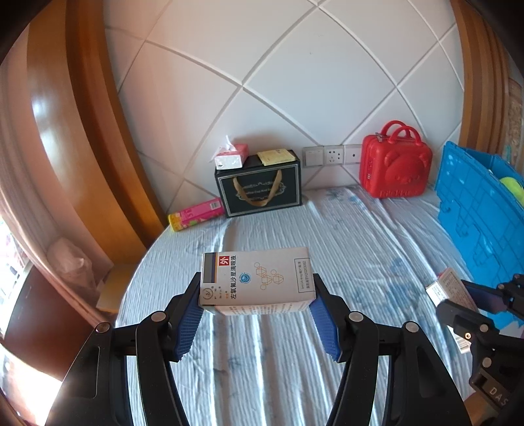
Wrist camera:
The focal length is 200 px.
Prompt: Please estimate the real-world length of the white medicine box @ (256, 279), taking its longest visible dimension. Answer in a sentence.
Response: The true length of the white medicine box @ (256, 279), not its pixel size, is 5.8 cm.

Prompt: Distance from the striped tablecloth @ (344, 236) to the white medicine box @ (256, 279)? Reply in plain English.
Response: Straight-line distance, the white medicine box @ (256, 279) to the striped tablecloth @ (344, 236): 54.4 cm.

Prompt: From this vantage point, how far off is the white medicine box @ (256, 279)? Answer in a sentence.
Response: The image puts the white medicine box @ (256, 279) at a depth of 10.0 cm.

